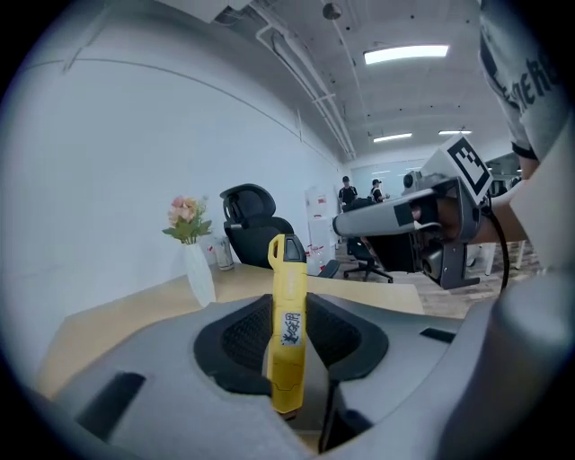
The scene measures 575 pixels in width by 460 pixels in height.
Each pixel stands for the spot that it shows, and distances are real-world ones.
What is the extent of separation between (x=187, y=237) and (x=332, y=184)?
11.541 ft

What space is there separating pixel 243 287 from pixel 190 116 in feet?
3.631

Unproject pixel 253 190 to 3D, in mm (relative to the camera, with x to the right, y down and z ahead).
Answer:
(-140, -157, 545)

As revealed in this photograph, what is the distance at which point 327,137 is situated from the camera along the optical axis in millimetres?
3344

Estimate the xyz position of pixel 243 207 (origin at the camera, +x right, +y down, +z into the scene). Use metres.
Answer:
(-0.216, -0.102, 0.650)

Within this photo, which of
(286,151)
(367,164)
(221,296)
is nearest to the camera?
(221,296)

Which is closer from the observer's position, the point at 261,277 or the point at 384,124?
the point at 261,277

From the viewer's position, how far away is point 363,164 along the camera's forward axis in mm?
4493

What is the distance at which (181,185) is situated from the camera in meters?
0.653

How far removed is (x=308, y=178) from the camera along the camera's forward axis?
6.882ft

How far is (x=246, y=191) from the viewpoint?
0.582 meters

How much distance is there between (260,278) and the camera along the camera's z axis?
21.78 inches

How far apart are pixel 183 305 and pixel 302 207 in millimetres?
1690

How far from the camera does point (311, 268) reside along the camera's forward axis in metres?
1.508

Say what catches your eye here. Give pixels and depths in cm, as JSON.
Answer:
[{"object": "knife", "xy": [288, 332], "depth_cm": 9.1}]

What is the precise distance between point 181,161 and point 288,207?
1160 mm

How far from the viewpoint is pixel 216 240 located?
65.3cm

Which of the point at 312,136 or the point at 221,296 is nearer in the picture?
the point at 221,296
